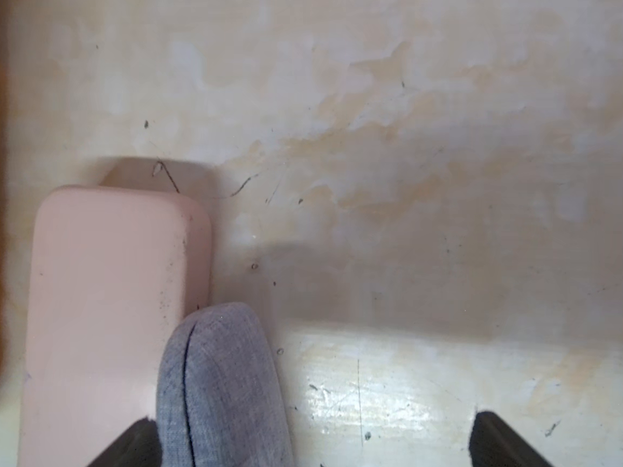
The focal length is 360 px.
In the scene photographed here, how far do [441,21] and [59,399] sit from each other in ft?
0.76

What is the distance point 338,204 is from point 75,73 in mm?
147

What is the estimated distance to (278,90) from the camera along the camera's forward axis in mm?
176

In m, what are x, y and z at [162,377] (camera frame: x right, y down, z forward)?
(-0.049, 0.044, 0.120)

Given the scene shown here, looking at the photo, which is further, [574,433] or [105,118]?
[105,118]

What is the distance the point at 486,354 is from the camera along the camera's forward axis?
0.17 metres

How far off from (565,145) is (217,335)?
16.8 centimetres

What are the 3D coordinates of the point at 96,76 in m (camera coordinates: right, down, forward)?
(-0.108, -0.074, 0.185)

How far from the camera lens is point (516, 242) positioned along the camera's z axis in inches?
6.46

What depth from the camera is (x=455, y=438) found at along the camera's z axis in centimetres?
16.6

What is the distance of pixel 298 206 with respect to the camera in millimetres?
174

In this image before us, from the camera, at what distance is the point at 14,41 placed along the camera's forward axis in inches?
7.43

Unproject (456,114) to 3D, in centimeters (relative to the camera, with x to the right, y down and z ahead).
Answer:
(6.7, -5.1, 16.8)

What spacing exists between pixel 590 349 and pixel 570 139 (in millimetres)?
89

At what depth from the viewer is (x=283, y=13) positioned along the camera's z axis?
0.578 ft

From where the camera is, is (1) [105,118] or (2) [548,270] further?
(1) [105,118]

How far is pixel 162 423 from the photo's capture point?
11.8 cm

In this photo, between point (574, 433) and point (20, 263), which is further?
point (20, 263)

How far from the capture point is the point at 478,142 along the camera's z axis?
0.546 ft

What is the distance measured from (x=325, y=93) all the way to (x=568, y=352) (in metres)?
0.16

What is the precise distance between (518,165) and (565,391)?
0.322ft
